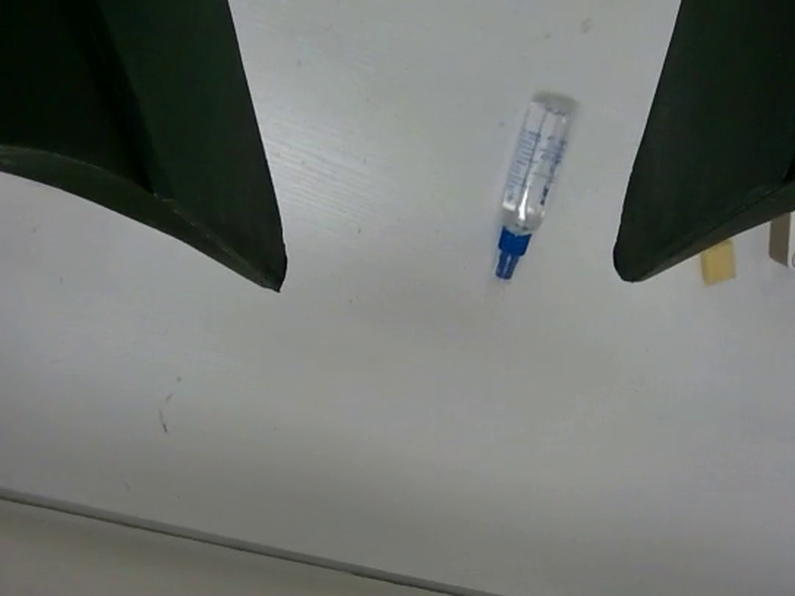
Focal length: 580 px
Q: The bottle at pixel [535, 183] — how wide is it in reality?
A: 0.034 metres.
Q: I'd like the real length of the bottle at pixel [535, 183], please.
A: 0.137 metres.
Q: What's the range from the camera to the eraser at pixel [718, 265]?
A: 0.465 metres.
